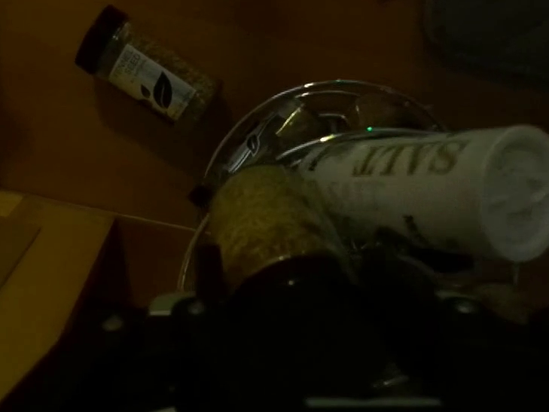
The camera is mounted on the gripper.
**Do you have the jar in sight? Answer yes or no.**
Yes.

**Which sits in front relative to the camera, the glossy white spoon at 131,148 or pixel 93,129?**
Glossy white spoon not visible.

